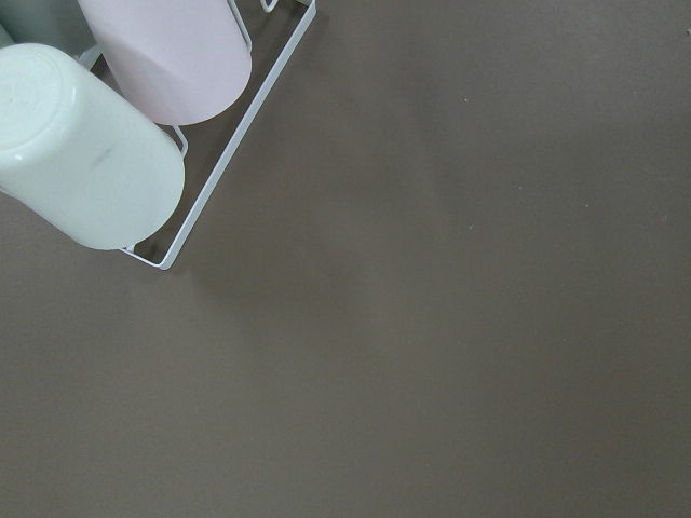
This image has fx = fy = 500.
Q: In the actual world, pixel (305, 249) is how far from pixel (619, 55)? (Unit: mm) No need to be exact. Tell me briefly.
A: About 279 mm.
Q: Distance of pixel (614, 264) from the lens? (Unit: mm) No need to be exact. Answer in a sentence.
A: It's roughly 351 mm from the lens.
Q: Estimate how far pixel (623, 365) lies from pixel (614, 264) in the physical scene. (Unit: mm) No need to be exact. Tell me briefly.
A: Estimated: 69 mm.
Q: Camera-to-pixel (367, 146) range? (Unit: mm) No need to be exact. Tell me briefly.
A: Roughly 367 mm from the viewpoint.
